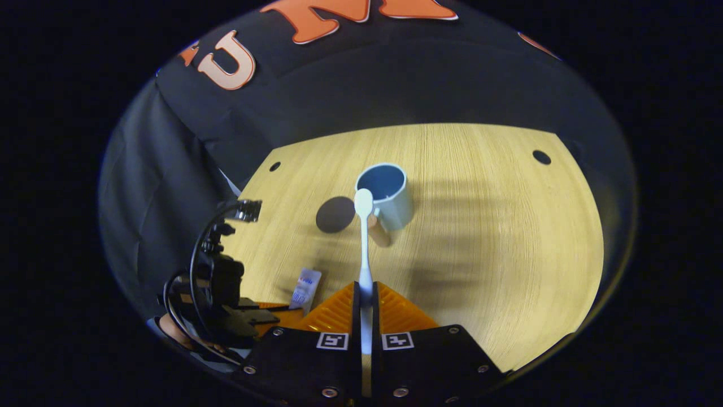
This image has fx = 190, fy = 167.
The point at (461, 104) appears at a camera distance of 34.1 centimeters.
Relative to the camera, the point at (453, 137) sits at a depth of 39.0 centimeters.
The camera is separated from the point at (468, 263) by 23.0 centimeters.
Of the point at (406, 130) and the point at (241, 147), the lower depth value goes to the point at (406, 130).
